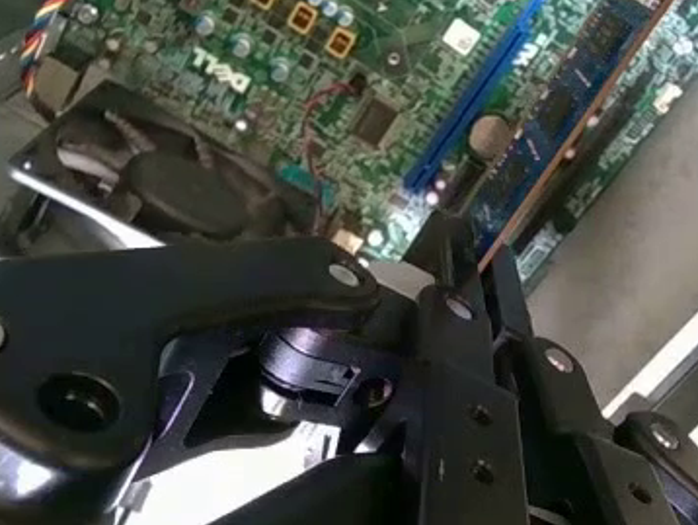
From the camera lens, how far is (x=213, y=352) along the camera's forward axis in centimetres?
9.4

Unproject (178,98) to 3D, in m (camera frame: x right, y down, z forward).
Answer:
(-0.075, -0.073, 0.357)

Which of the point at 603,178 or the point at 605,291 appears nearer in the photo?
the point at 605,291

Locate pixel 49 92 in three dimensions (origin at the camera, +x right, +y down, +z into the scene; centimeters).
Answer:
(-11.8, -6.7, 32.2)

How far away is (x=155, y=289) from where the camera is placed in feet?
0.30

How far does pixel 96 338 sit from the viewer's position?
0.08 metres

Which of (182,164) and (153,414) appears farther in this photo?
(182,164)

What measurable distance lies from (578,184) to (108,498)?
328 mm

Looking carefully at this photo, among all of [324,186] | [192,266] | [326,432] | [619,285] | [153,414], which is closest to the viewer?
[153,414]

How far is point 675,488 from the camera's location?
0.339 feet

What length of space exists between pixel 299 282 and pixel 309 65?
0.844 ft

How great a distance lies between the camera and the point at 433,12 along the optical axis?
33.4cm

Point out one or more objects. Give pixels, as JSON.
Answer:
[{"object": "ram", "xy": [607, 53]}]

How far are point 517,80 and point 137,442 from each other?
307mm

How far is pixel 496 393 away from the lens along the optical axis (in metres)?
0.10

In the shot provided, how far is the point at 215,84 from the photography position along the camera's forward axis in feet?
1.16

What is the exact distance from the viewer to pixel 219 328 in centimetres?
9.3
